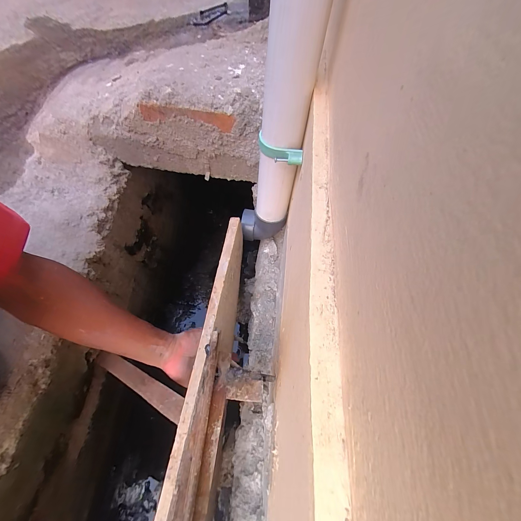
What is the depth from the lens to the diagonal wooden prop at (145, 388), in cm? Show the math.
Edges: (99, 352), (181, 414)
Actual span across the view ≈ 17.9 cm
Span in the image = √((181 − 99)² + (414 − 352)²) = 103 px
Focal length ≈ 250 px
Depth = focal length × actual span / span in the image = 250 × 17.9 / 103 = 43.4 cm
